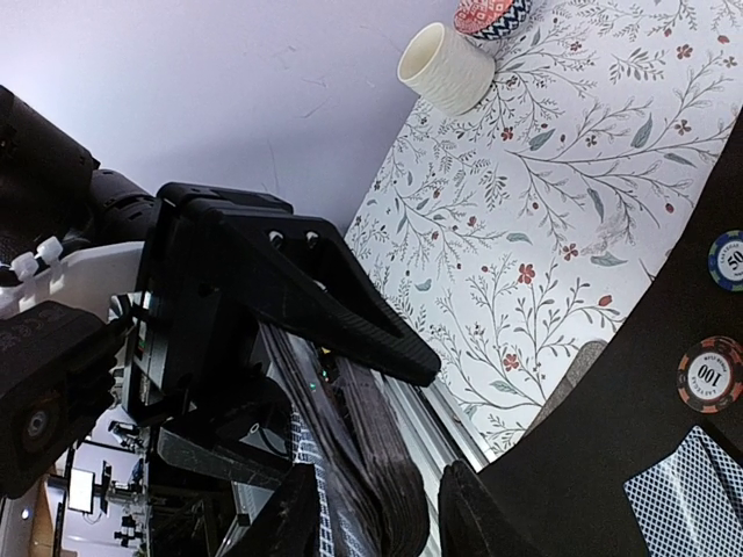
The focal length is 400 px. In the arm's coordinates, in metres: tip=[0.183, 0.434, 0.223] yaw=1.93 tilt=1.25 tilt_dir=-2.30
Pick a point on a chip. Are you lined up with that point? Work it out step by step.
Chip: pixel (711, 368)
Spot straight below the gripper: (643, 452)
Error right in the picture ≈ 0.061 m
Error up in the picture ≈ 0.033 m
Picture right, in the arm's axes = (cos(yaw), sin(yaw)) = (cos(1.93), sin(1.93)) = (-0.352, 0.936)
Picture up, in the arm's axes = (-sin(yaw), cos(yaw)) = (-0.936, -0.352)
Move = error right × picture right + error up × picture up = 0.061 × (-0.352, 0.936) + 0.033 × (-0.936, -0.352) = (-0.052, 0.045) m
New position = tip + move = (0.183, 0.434) + (-0.052, 0.045) = (0.131, 0.479) m
Length of the move = √((-0.052)² + 0.045²) = 0.069 m
Lined up (within 0.02 m)? 0.069 ≥ 0.02, so no
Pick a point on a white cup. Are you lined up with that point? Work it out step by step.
White cup: pixel (445, 69)
Spot straight below the gripper: (643, 452)
Error right in the picture ≈ -0.041 m
Error up in the picture ≈ 0.408 m
Picture right, in the arm's axes = (cos(yaw), sin(yaw)) = (cos(1.93), sin(1.93)) = (-0.352, 0.936)
Picture up, in the arm's axes = (-sin(yaw), cos(yaw)) = (-0.936, -0.352)
Move = error right × picture right + error up × picture up = -0.041 × (-0.352, 0.936) + 0.408 × (-0.936, -0.352) = (-0.367, -0.182) m
New position = tip + move = (0.183, 0.434) + (-0.367, -0.182) = (-0.184, 0.252) m
Length of the move = √((-0.367)² + (-0.182)²) = 0.410 m
Lined up (within 0.02 m)? 0.410 ≥ 0.02, so no
